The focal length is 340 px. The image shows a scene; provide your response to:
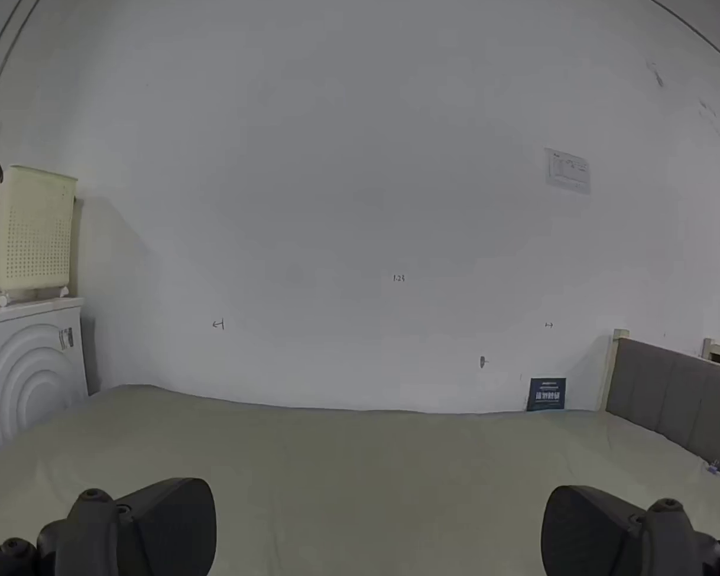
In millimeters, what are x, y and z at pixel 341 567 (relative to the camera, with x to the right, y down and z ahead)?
(-35, 421, 389)

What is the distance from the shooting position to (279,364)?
115.9 centimetres

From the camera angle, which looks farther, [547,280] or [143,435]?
[547,280]

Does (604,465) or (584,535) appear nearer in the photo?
(584,535)

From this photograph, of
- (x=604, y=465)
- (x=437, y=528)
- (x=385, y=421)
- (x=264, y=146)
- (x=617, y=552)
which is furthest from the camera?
(x=264, y=146)

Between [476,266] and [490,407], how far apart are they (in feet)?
1.787

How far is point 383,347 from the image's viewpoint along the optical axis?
116.0 centimetres

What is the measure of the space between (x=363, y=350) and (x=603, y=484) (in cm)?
86.4

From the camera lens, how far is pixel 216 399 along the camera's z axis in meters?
1.100

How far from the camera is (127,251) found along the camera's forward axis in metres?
1.155

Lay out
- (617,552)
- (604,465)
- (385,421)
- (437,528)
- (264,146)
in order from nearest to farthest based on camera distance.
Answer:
(617,552), (437,528), (604,465), (385,421), (264,146)

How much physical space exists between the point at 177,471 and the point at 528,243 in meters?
1.319

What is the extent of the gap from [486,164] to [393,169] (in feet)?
1.144

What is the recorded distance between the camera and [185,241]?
115.4 centimetres

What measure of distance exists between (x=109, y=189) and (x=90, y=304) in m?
0.490

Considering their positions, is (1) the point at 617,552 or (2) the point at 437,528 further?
(2) the point at 437,528

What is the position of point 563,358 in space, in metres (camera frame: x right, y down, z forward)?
(0.819, 0.267, 1.168)

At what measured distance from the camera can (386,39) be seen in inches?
44.93

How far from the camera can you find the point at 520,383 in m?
1.167

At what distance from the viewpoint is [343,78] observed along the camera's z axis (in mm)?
1145

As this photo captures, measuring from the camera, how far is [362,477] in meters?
0.663

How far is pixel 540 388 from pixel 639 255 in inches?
30.92

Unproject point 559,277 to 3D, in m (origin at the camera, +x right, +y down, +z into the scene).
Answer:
(0.775, -0.060, 1.164)
